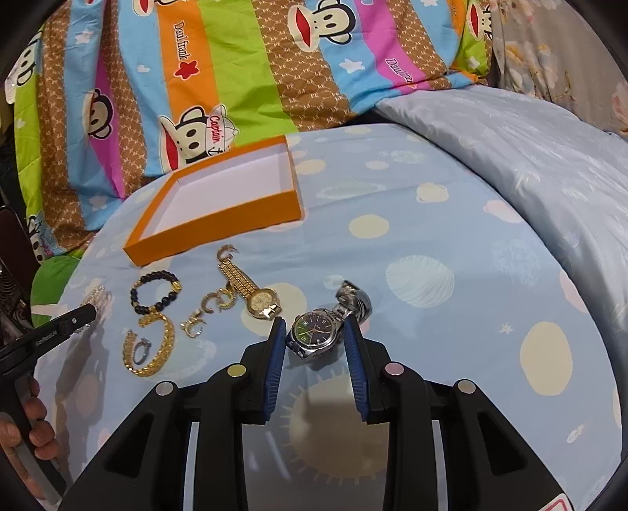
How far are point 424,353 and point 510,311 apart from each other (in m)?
0.073

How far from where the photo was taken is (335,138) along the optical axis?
0.381 metres

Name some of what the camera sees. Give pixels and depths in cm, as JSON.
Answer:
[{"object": "silver watch", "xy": [320, 332], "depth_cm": 12.1}]

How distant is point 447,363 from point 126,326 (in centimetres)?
26.5

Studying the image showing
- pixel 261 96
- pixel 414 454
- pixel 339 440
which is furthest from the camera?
pixel 261 96

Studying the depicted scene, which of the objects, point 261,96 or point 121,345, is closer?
point 121,345

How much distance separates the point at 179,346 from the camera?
0.509 ft

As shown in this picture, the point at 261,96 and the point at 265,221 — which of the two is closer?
the point at 265,221

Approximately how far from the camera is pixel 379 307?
0.494 feet

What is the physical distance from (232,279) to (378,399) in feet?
0.506

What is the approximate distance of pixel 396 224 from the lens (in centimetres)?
20.1

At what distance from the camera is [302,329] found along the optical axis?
0.400ft

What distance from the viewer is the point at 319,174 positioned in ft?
0.948

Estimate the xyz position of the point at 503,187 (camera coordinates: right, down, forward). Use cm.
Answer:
(20.5, -8.5, 19.7)

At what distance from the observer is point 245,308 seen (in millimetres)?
170

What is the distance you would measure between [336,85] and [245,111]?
23.1 centimetres

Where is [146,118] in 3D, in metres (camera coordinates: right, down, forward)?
(-0.453, -0.392, 0.447)

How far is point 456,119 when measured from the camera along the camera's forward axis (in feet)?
0.995
